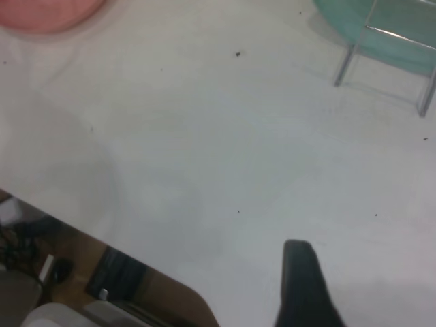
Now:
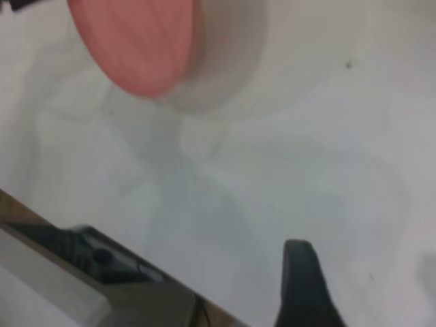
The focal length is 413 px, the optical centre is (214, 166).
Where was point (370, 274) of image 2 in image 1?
[238, 212]
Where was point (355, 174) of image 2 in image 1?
[235, 136]
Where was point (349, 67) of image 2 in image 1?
[238, 55]
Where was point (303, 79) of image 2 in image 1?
[201, 57]
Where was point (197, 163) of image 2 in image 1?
[96, 117]
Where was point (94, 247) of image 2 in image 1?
out of view
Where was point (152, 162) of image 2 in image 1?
[46, 112]
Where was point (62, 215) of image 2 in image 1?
out of view
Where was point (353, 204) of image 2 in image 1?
[230, 159]
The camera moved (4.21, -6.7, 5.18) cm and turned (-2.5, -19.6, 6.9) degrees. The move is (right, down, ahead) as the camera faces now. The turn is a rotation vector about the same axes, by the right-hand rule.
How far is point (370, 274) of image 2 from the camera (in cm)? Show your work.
In image 1: (238, 212)
Lens distortion: small
Without the rotation = (238, 212) rotated by (2.5, 19.6, -6.9) degrees = (393, 184)
Shift in y = 184 - 274 = -90 px
Pixels from centre = 184 - 166 = 18 px
Depth = (focal length * move down - pixels from centre * move ahead) / shift = (413 * (-6.7) - 18 * 5.18) / (-90) = (-2767.1 - 93.24) / (-90) = -2860.34 / (-90) = 31.8 cm
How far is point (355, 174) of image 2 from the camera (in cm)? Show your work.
In image 1: (235, 136)
Lens distortion: small
Without the rotation = (235, 136) rotated by (2.5, 19.6, -6.9) degrees = (380, 103)
Shift in y = 103 - 174 = -71 px
Pixels from centre = 103 - 166 = -63 px
Depth = (focal length * move down - pixels from centre * move ahead) / shift = (413 * (-6.7) - (-63) * 5.18) / (-71) = (-2767.1 - (-326.34)) / (-71) = -2440.76 / (-71) = 34.4 cm
